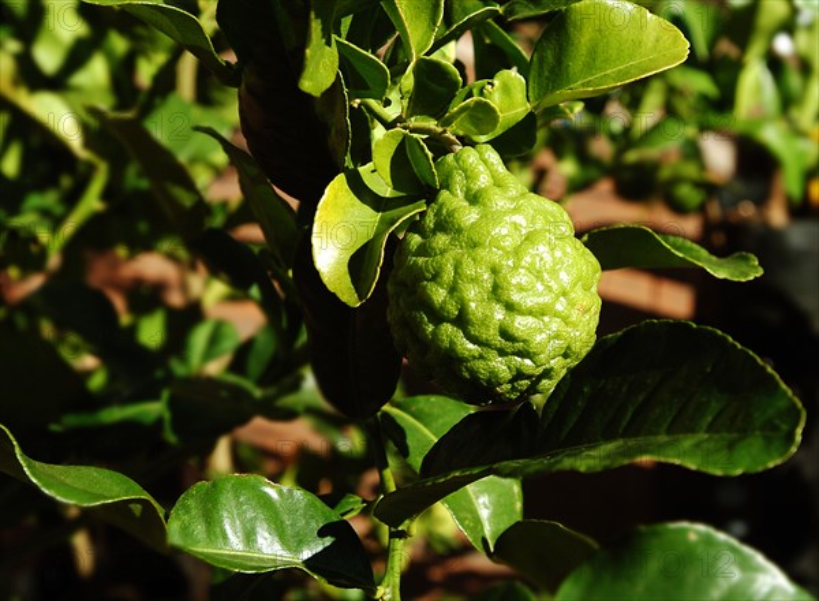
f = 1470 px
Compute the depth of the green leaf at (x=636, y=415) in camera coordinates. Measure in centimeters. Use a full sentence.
From the viewpoint of this photo, the green leaf at (x=636, y=415) is 34.7 cm away.
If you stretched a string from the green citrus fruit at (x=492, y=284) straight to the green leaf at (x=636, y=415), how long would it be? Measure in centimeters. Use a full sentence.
A straight line from the green citrus fruit at (x=492, y=284) to the green leaf at (x=636, y=415) would be 4.7 cm long.
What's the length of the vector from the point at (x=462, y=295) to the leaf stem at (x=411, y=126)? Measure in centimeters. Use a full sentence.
The distance separating the point at (x=462, y=295) and the leaf stem at (x=411, y=126) is roughly 5.1 cm.
